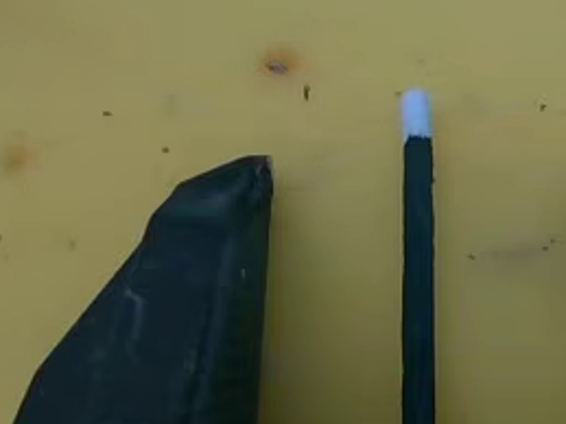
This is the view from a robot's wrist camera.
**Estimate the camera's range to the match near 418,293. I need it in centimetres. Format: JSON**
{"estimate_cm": 9.6}

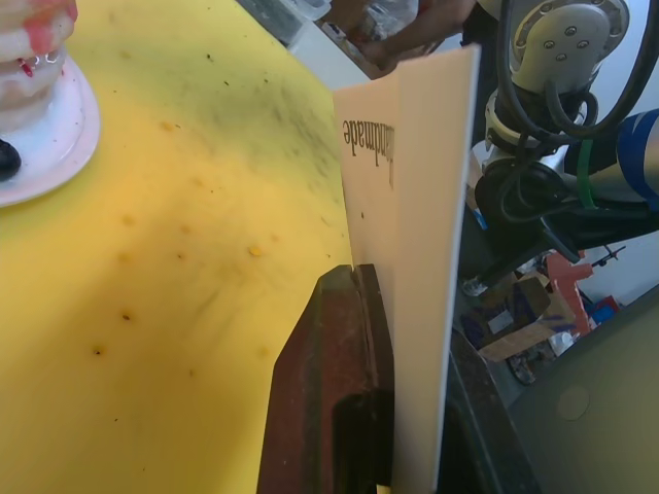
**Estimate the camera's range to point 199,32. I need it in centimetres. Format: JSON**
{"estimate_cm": 29.7}

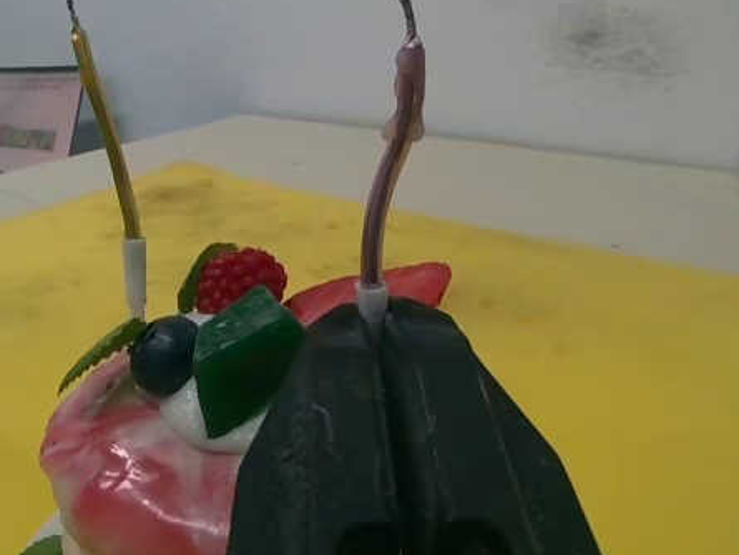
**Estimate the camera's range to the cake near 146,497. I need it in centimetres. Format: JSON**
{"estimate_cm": 10.3}

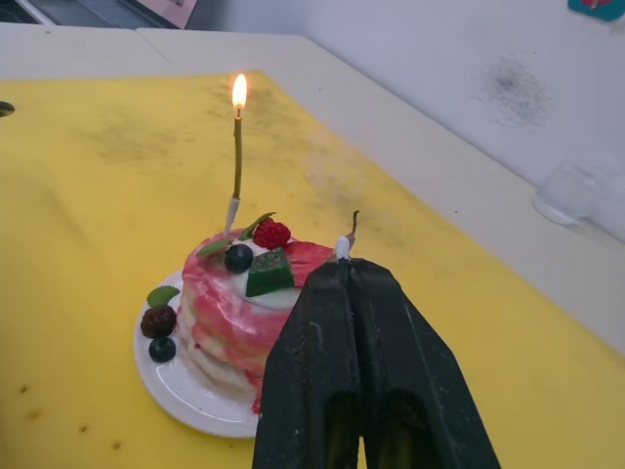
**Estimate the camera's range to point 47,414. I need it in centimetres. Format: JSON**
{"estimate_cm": 18.0}

